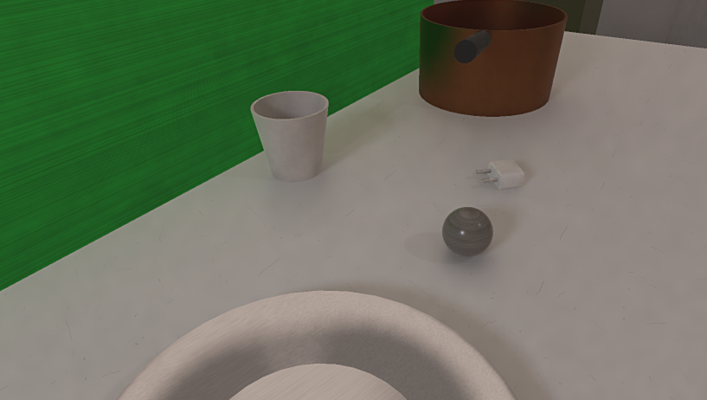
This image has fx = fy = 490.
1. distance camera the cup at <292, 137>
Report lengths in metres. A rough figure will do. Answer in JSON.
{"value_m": 0.50}
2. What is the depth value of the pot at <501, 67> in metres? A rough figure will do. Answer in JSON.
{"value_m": 0.63}
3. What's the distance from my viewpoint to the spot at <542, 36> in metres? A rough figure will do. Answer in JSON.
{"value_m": 0.62}
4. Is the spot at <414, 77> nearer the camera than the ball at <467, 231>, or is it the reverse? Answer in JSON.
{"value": "ball at <467, 231>"}
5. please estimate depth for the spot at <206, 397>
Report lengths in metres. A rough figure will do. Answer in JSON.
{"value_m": 0.30}
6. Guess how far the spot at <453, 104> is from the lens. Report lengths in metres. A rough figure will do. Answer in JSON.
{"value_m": 0.68}
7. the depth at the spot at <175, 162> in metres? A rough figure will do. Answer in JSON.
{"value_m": 0.72}
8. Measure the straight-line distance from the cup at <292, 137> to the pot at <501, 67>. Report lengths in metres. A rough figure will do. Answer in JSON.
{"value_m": 0.30}
